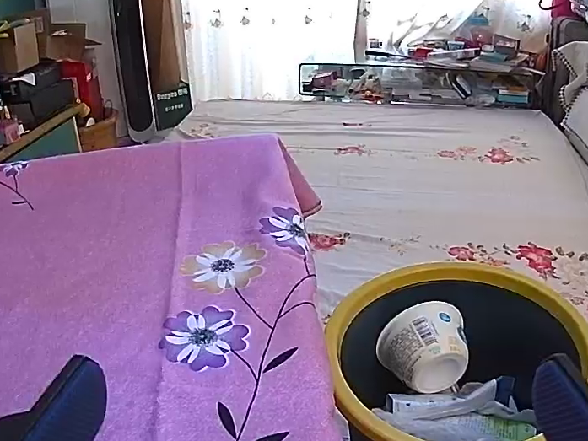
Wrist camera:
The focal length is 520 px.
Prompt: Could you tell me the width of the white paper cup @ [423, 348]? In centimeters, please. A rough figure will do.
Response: 9 centimeters

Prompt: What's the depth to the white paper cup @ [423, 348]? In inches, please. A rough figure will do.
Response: 18 inches

